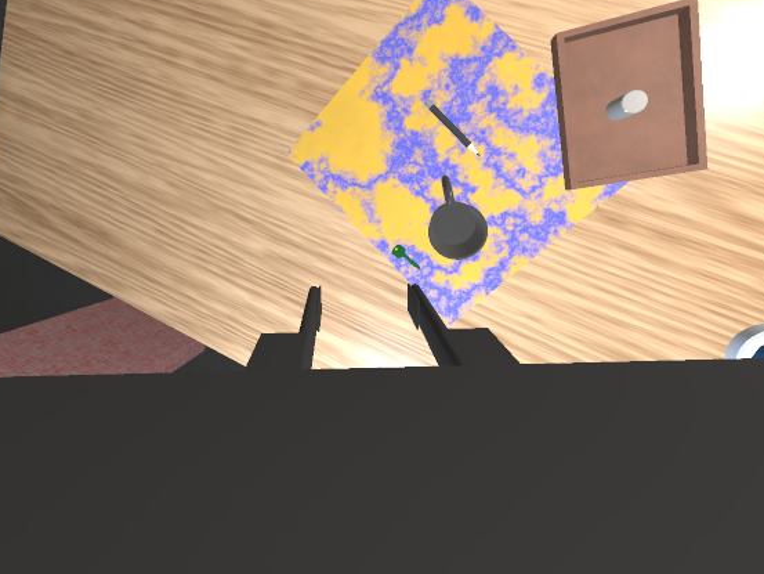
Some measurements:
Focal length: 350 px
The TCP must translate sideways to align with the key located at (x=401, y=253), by 0.085m right.
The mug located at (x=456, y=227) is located 0.394m from the end effector's fingertips.
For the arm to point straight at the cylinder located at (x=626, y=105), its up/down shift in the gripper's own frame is 0.126m up.
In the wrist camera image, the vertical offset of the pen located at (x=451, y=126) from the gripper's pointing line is 0.112m up.
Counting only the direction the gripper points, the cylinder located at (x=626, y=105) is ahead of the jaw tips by 0.282m.
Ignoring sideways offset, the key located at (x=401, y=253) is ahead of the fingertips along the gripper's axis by 0.377m.
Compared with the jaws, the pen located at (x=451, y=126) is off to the right.
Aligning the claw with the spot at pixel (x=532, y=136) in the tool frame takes 0.253m right and 0.097m up.
